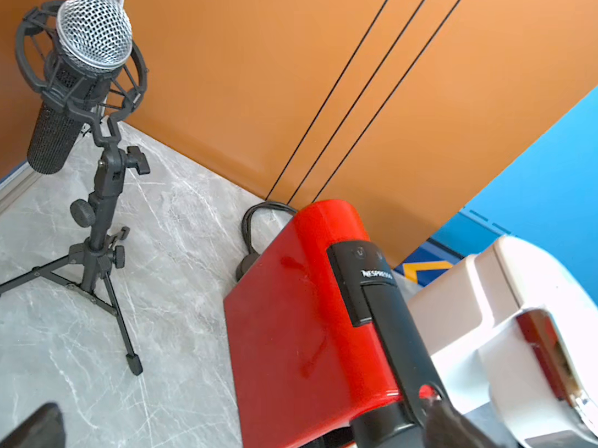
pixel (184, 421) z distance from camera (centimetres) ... 36
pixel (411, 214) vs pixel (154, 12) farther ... pixel (411, 214)
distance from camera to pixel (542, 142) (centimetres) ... 56
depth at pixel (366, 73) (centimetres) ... 52
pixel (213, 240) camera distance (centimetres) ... 52
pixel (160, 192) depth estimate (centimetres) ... 52
